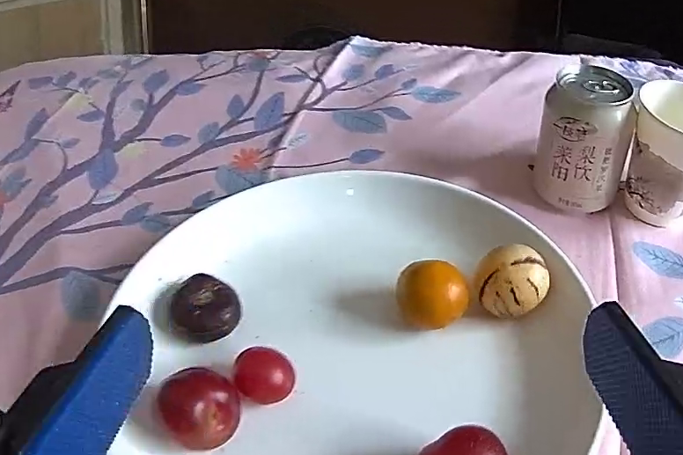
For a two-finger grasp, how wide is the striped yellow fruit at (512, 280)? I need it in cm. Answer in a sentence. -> Side to side, the width of the striped yellow fruit at (512, 280) is about 4.2 centimeters.
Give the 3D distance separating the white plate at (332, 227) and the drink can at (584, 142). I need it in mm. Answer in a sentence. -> The vector from the white plate at (332, 227) to the drink can at (584, 142) has a length of 171 millimeters.
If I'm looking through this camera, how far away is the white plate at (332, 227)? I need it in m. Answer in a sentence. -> Seen from the camera, the white plate at (332, 227) lies at a depth of 0.344 meters.
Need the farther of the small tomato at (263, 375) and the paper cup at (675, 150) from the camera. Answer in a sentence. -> In terms of distance to the camera, between the small tomato at (263, 375) and the paper cup at (675, 150) the larger belongs to the paper cup.
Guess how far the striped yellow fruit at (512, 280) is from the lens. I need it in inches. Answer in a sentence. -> Seen from the camera, the striped yellow fruit at (512, 280) lies at a depth of 10.7 inches.
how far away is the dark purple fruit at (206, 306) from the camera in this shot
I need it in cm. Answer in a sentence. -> The dark purple fruit at (206, 306) is at a depth of 27.6 centimeters.
